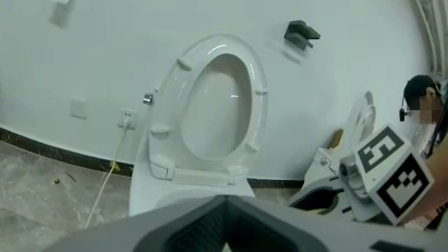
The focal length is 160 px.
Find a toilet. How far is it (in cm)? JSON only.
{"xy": [191, 164], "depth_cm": 46.4}
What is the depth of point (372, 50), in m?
1.122
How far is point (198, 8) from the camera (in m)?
0.657
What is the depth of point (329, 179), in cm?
21.0
